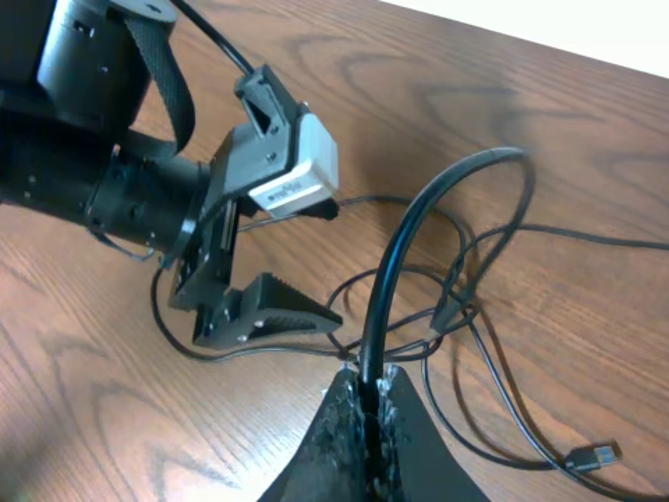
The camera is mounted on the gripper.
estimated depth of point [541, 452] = 13.4 inches.
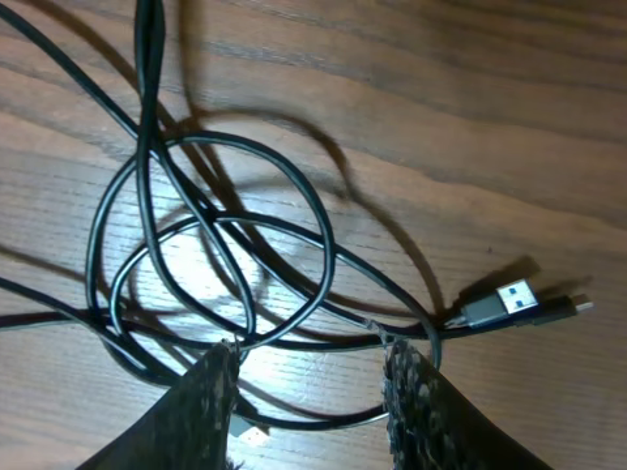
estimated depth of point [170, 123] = 6.4 inches.
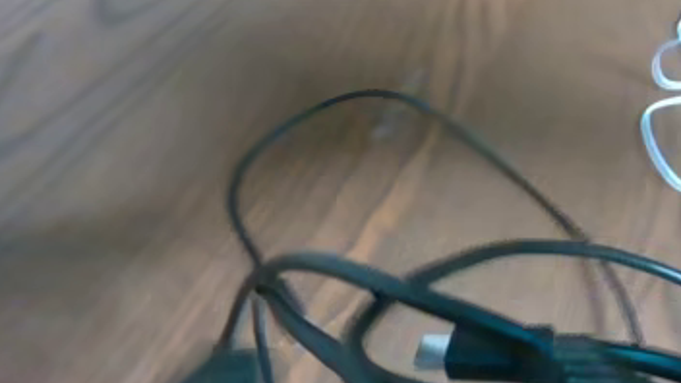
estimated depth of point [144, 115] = 17.0 inches.
